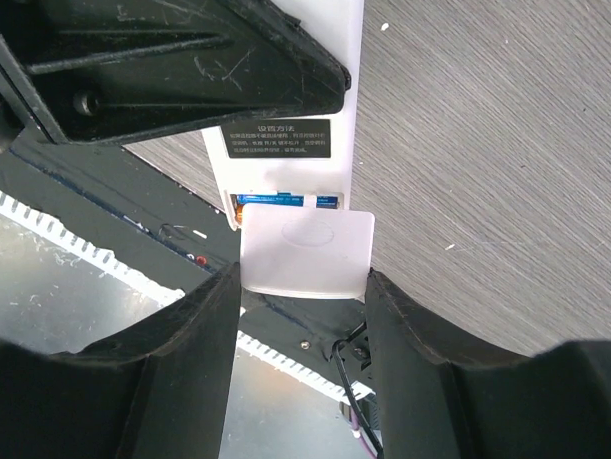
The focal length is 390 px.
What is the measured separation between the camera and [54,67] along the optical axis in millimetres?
94

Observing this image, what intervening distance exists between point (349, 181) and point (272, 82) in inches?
2.12

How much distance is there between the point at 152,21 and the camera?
0.094 meters

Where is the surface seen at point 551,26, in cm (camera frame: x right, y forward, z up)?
(16.0, 24.9, 13.2)

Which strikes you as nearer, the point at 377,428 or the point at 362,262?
the point at 362,262

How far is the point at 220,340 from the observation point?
0.105m

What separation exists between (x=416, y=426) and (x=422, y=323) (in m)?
0.023

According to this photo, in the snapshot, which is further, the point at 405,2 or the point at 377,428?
the point at 377,428

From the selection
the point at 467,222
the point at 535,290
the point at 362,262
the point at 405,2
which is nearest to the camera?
the point at 362,262

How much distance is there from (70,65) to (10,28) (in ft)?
0.041

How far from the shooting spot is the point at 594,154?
11.37 inches

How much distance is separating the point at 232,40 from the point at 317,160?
2.07 inches

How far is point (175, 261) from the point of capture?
0.364 m

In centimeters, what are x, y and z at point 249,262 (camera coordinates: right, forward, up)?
(-2.0, 14.3, -1.2)

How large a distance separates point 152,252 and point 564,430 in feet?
1.196

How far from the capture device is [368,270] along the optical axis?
5.62 inches

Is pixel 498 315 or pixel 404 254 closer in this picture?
pixel 404 254

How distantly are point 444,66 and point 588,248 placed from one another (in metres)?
0.206

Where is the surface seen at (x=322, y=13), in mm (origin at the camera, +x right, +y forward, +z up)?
(4, 100, 56)

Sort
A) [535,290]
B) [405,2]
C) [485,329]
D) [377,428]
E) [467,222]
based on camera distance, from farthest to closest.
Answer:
[377,428], [485,329], [535,290], [467,222], [405,2]

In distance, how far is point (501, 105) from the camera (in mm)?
276

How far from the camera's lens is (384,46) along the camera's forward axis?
10.34 inches

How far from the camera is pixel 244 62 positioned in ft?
0.334
